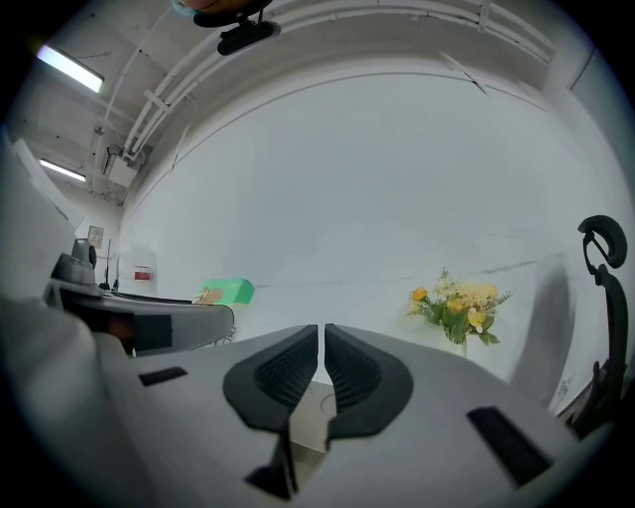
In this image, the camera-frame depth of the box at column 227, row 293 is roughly 4.6 inches.
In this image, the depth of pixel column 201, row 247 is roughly 24.1 inches.
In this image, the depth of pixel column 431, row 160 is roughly 15.1 inches.
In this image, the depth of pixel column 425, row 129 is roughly 15.7 inches.
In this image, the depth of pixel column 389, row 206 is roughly 15.9 inches.
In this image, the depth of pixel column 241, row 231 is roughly 21.4 inches.
